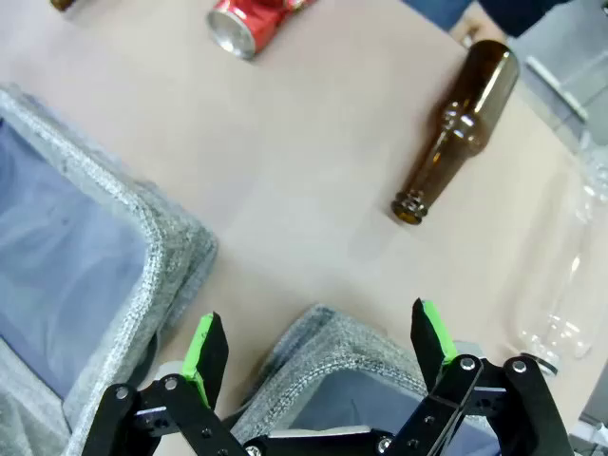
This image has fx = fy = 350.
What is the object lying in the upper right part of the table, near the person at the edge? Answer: It is a brown glass bottle lying on its side.
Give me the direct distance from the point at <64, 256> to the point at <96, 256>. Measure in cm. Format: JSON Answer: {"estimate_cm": 2.7}
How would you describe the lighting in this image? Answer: Bright and fairly even
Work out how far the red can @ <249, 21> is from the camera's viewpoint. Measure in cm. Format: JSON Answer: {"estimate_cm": 19.4}
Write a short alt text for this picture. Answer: A robot gripper hovers over a pale table with bottles, a can and grey fabric bins.
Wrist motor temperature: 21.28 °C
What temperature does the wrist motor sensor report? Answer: 21.28 °C
